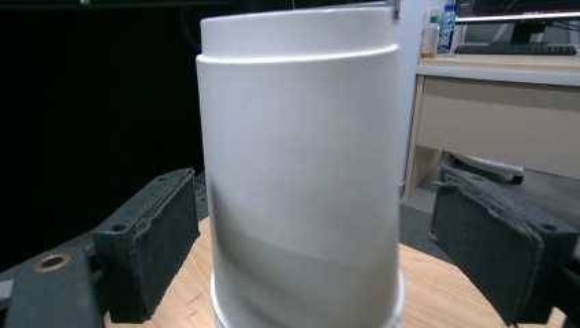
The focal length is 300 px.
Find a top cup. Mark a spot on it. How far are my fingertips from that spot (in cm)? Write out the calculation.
Where the fingertips would meet: pixel (312, 181), depth ≈ 11.2 cm
Top cup: pixel (301, 164), depth ≈ 8.8 cm
Ahead = object depth - fingertip depth = 8.8 - 11.2 = -2.4 cm
Right of the fingertips ≈ -0.5 cm
Down from the fingertips ≈ -0.6 cm
Distance = √(ahead² + right² + down²) = √((-2.4)² + (-0.5)² + (-0.6)²) = 2.5 cm
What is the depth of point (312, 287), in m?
0.101
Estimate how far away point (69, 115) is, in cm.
107.0
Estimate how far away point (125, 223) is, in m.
0.065
